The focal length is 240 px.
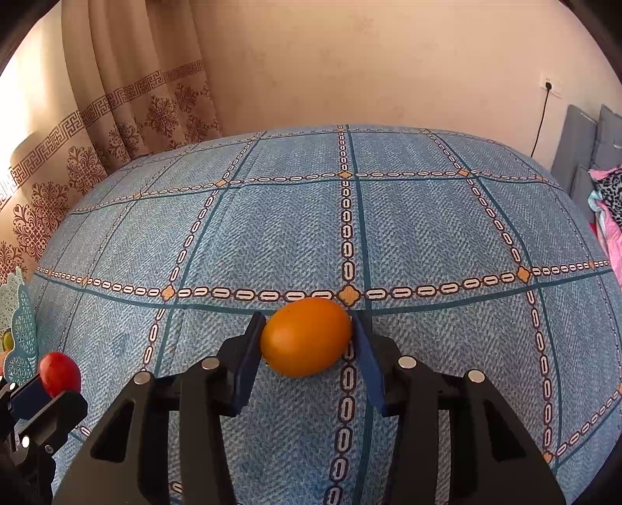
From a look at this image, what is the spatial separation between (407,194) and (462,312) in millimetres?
111

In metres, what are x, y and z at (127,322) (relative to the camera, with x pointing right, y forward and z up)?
(-0.135, 0.136, -0.049)

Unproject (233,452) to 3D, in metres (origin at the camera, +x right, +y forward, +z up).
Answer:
(-0.037, 0.085, -0.098)

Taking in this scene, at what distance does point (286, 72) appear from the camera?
696 mm

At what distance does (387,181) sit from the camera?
0.20 m

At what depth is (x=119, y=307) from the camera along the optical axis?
14.3cm

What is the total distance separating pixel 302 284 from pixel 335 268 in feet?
0.07

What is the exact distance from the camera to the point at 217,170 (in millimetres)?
252

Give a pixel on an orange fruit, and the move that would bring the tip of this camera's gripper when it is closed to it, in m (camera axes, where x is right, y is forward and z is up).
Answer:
[306,336], offset (-0.002, -0.034, 0.003)

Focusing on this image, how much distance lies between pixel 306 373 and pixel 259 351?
23 millimetres

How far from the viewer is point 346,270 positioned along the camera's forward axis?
0.476 feet

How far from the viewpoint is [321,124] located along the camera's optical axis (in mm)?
851

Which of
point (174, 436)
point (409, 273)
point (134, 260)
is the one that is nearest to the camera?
point (174, 436)

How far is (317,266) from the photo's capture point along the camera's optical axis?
149 mm

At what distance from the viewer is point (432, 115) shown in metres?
0.74

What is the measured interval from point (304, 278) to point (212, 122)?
0.97 metres

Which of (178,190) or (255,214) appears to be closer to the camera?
(255,214)
